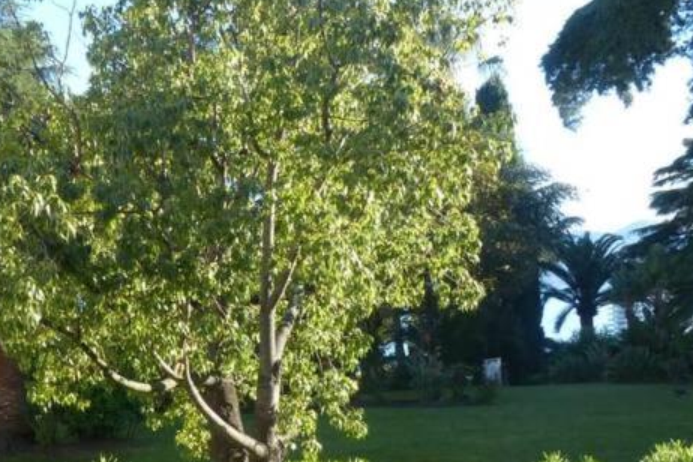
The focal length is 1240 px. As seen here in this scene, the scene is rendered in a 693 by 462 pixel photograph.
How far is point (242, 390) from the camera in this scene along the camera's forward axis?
9201 millimetres

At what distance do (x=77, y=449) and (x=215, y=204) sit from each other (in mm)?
15739

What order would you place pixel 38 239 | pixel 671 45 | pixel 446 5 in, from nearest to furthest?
1. pixel 38 239
2. pixel 446 5
3. pixel 671 45

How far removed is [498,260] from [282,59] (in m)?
30.3

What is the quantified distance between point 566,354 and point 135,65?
1245 inches

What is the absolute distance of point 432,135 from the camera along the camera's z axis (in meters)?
7.91

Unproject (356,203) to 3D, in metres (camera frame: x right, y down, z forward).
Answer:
(0.06, -0.17, 7.76)

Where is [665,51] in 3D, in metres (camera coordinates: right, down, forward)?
(7.42, -4.16, 30.47)

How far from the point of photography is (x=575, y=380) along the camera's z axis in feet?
119

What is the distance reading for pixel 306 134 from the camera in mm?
7473

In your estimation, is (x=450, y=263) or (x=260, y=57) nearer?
(x=260, y=57)

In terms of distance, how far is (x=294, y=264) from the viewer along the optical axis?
308 inches

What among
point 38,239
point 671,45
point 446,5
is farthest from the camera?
point 671,45

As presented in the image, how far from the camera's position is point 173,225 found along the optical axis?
7.01m

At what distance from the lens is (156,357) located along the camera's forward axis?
750cm

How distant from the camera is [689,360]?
34.1 meters

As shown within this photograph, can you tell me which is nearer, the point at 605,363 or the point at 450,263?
the point at 450,263

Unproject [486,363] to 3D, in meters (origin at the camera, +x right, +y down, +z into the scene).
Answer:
(3.84, 3.67, 34.59)

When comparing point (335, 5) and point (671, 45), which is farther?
point (671, 45)

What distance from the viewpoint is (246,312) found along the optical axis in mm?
8091

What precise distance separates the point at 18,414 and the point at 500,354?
20282 millimetres

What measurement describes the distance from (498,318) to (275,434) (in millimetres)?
31284

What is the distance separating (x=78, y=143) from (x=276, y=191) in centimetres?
129
